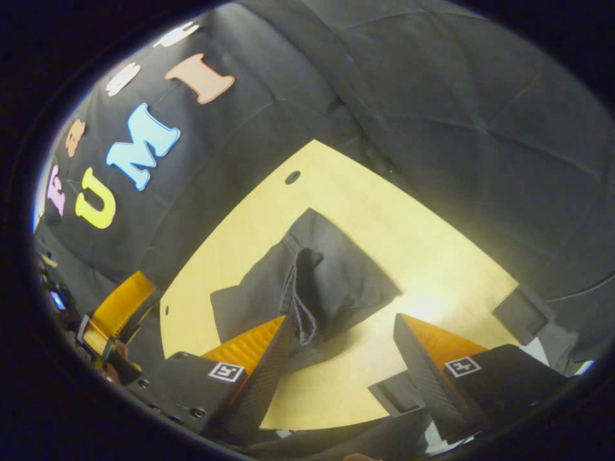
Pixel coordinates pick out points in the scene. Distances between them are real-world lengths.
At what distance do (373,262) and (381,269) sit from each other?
16 mm

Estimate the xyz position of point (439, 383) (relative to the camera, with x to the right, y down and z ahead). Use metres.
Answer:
(0.047, 0.063, 0.045)

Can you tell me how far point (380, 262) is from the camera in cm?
26.2

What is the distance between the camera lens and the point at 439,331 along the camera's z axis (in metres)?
0.086

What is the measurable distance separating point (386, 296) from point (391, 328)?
0.151 feet

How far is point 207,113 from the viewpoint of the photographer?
1.557 ft

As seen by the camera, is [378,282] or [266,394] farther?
[378,282]

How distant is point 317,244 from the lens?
1.019ft

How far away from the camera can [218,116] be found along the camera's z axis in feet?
1.544

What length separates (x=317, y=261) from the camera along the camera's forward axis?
291 millimetres

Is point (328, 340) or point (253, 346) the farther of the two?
point (328, 340)

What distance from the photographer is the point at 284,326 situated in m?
0.125

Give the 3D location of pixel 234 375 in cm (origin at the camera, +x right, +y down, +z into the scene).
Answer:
(-3.1, 6.1, 5.8)

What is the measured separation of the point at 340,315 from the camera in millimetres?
248

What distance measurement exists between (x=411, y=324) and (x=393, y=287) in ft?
0.463

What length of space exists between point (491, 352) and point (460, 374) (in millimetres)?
24

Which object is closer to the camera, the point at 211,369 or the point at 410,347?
the point at 211,369

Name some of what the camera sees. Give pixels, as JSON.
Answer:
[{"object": "jeans", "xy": [321, 282]}]
